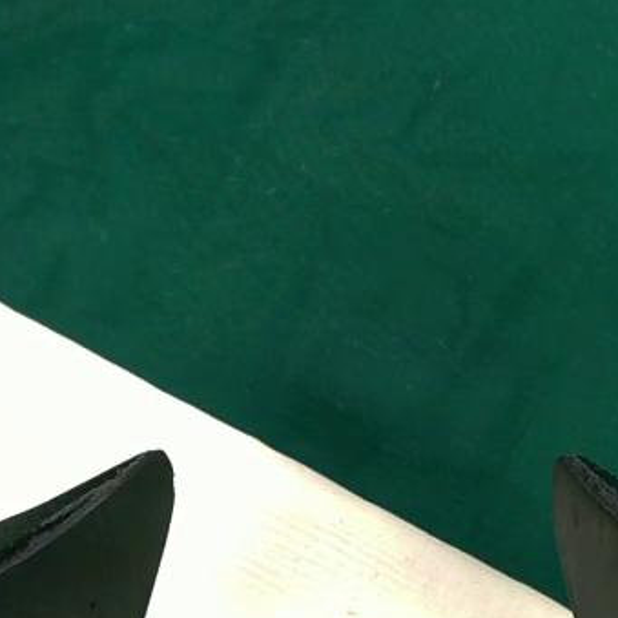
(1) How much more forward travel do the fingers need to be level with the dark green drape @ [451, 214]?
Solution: 163 mm forward.
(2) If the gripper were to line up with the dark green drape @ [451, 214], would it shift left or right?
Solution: From what I can see, right.
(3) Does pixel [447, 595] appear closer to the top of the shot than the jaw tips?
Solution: No.
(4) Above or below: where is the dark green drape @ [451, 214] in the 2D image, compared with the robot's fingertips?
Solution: In the 2D image, the dark green drape @ [451, 214] is above the robot's fingertips.
